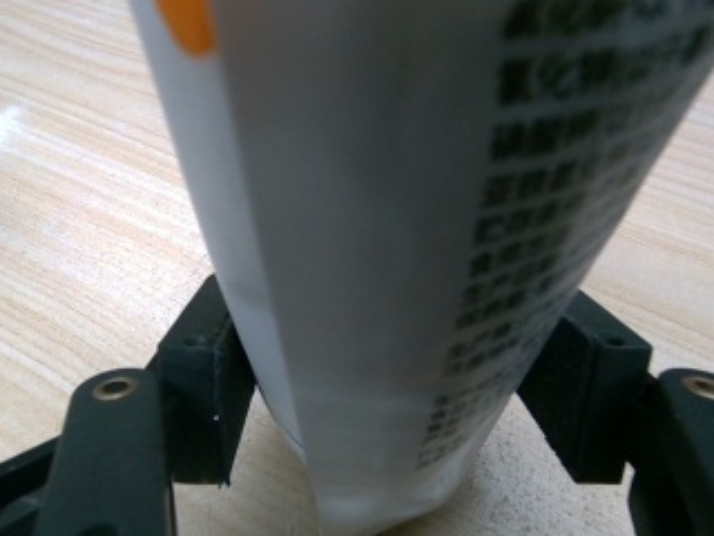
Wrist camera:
Question: How far is the point at 695,400 to the white carton at 391,168? Report lengths in m.
Answer: 0.056 m.

Question: Depth reading at the white carton at 391,168? Report lengths in m.
Answer: 0.034 m.

Question: How far is the point at 695,400 from where the picture was taken? Report lengths in m.
Answer: 0.063 m.

Question: Camera distance of the point at 384,175? Report lengths in m.
Answer: 0.034 m.

Question: Tell me the distance from the viewpoint to the point at 226,117. Report lengths in m.
Answer: 0.033 m.

Question: Compute the depth of the point at 683,389 in camera coordinates. Report lengths in m.
Answer: 0.065 m.

Question: For this image, determine the depth of the point at 36,119. Report lengths in m.
Answer: 0.181 m.

